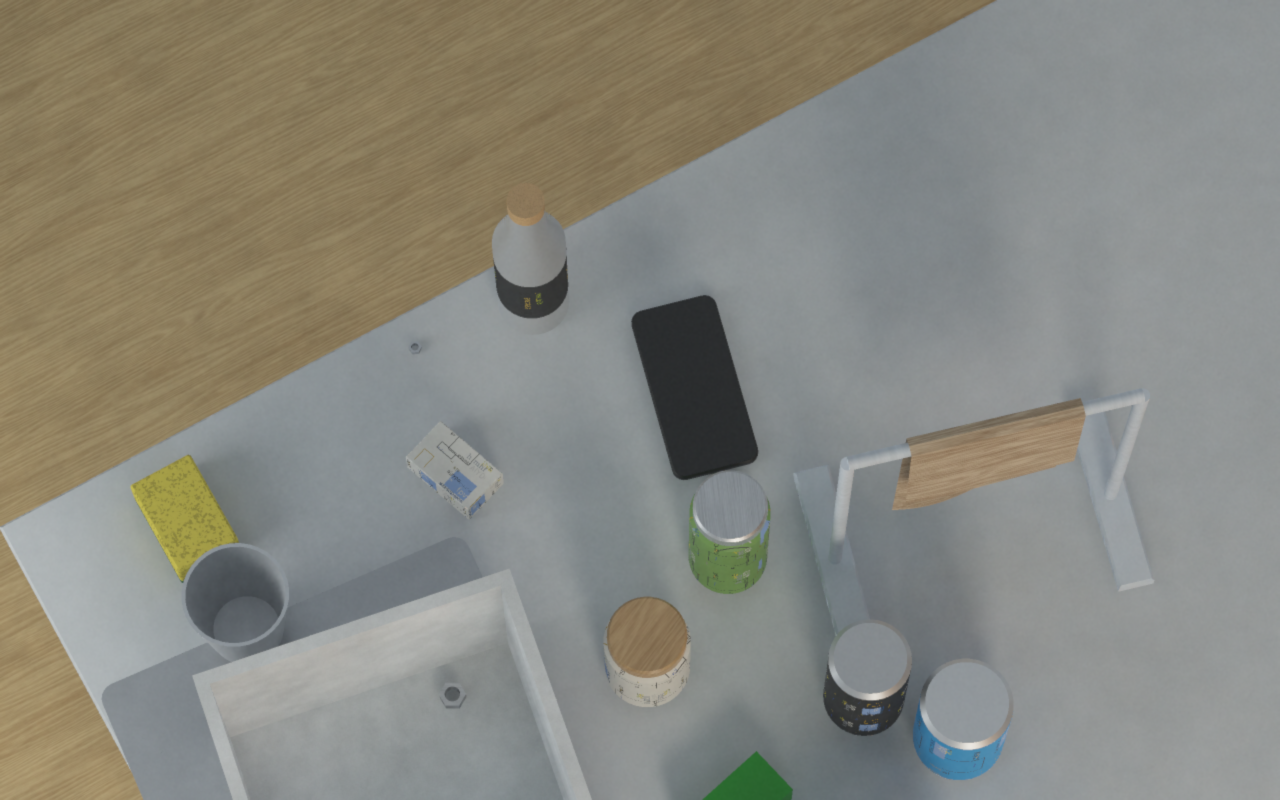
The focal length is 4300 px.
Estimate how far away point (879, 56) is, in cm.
440.9
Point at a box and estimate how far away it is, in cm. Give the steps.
Location: (454, 470)
Edges: (421, 441), (488, 498)
Size in pixels = sqrt((488 - 421)^2 + (498 - 441)^2) = 88 px
Physical size ≈ 7.4 cm
Depth = focal length * physical size / size in pixels = 4300 * 7.4 / 88 = 361.6 cm
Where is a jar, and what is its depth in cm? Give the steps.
Location: (647, 652)
Edges: (604, 652), (689, 652)
Size in pixels = 689 - 604 = 85 px
Physical size ≈ 6.7 cm
Depth = focal length * physical size / size in pixels = 4300 * 6.7 / 85 = 338.9 cm
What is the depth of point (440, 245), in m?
4.345
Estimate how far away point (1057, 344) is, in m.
3.600
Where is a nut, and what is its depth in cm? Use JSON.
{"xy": [454, 703], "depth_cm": 348.9}
